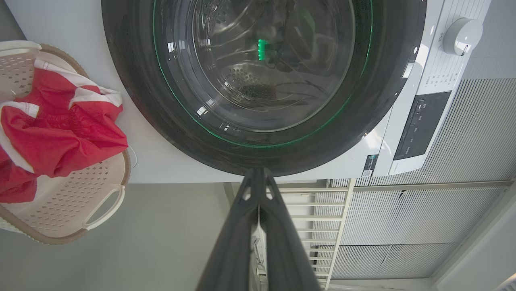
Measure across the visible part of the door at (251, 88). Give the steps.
Real span ≈ 48.5 cm
Edges: (125, 88), (401, 88)
Span in pixels = 401 - 125 = 276 px
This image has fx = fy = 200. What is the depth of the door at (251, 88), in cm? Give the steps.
Depth = focal length × real span / span in pixels = 200 × 48.5 / 276 = 35.1 cm
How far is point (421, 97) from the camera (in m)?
0.39
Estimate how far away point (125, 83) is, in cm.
35.7
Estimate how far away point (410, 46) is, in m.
0.28
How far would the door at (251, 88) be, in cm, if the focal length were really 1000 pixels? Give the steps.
Depth = focal length × real span / span in pixels = 1000 × 48.5 / 276 = 175.7 cm
